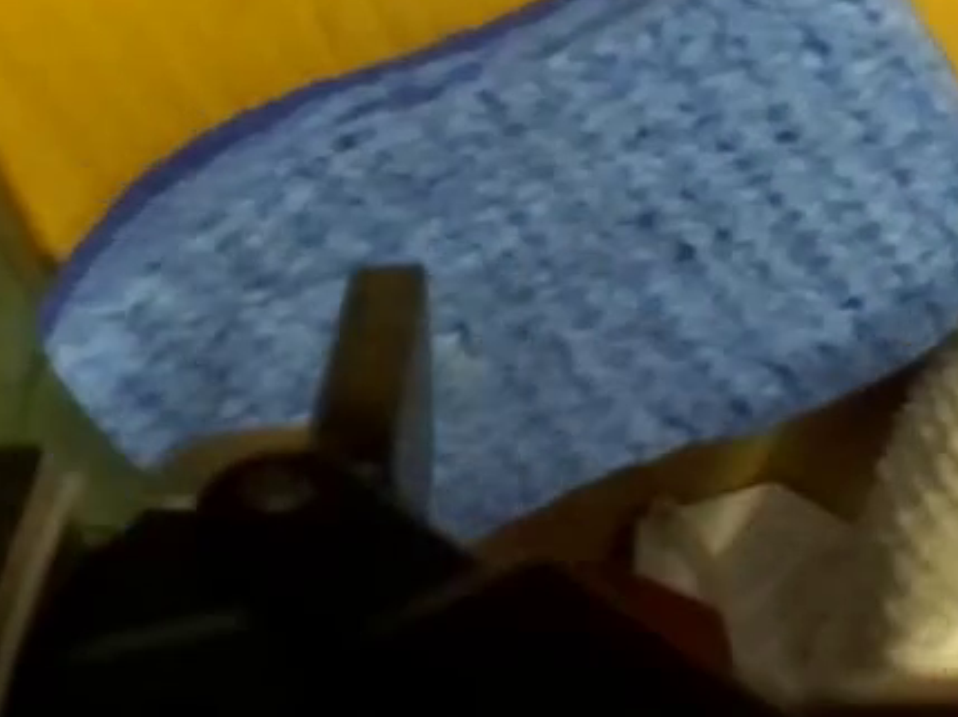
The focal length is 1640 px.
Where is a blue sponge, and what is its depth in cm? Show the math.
Pixel: (684, 168)
Edges: (418, 54), (644, 460)
Size in pixels = √((644 - 418)² + (460 - 54)²) = 465 px
Real size ≈ 5.7 cm
Distance = focal length × real size / size in pixels = 1640 × 5.7 / 465 = 20.1 cm
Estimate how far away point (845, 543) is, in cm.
23.5
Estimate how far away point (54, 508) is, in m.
0.112
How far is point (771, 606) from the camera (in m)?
0.235
